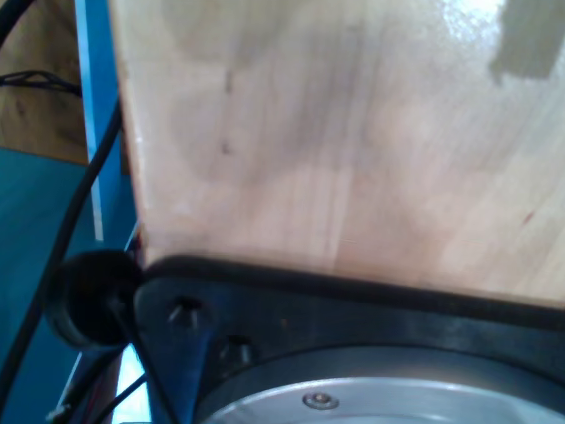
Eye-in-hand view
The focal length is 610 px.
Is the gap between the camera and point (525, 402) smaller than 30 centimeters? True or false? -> true
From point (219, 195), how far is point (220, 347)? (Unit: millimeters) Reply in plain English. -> The distance from point (219, 195) to point (220, 347) is 44 millimeters.
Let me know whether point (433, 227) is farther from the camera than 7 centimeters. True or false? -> true
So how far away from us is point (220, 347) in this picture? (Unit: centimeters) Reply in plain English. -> Point (220, 347) appears at a camera distance of 14.5 centimeters.
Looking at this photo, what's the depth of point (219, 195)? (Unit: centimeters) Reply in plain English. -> Seen from the camera, point (219, 195) lies at a depth of 12.0 centimeters.
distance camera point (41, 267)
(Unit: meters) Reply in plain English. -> The z-distance from the camera to point (41, 267) is 0.953 meters.
